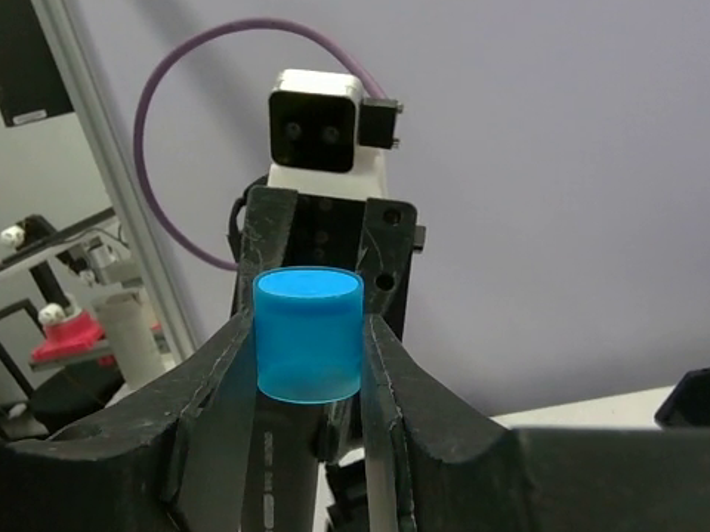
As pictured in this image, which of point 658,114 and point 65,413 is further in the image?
point 65,413

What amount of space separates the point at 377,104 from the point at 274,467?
17.0 centimetres

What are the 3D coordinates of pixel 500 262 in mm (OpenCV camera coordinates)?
(186, -5, 753)

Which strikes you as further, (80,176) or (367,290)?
(80,176)

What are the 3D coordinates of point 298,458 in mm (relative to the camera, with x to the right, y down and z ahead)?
(-17, 57, 172)

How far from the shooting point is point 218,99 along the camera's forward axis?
69.9 centimetres

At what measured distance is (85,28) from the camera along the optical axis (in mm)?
677

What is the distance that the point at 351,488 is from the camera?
0.490 metres

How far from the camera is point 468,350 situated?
2.623 ft

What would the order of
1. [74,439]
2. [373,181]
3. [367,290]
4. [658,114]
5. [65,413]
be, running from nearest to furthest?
[74,439], [367,290], [373,181], [658,114], [65,413]

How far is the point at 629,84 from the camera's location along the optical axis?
67.1 centimetres

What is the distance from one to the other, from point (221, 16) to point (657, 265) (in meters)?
0.617

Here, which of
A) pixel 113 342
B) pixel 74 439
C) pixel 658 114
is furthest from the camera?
pixel 113 342

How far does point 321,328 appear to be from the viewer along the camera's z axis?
12.4 cm

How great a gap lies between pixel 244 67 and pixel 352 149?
0.468 metres

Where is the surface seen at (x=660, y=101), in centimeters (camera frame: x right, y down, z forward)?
(35.2, -19.1, 67.5)

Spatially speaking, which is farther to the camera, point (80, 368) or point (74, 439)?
point (80, 368)

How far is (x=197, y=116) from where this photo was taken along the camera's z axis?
708mm

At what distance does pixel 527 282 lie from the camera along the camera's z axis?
2.498 ft

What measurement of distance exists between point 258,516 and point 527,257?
2.057 feet

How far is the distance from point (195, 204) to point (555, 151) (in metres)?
0.452

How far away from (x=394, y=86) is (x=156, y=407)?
0.648m

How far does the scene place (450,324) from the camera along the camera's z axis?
78.7 cm
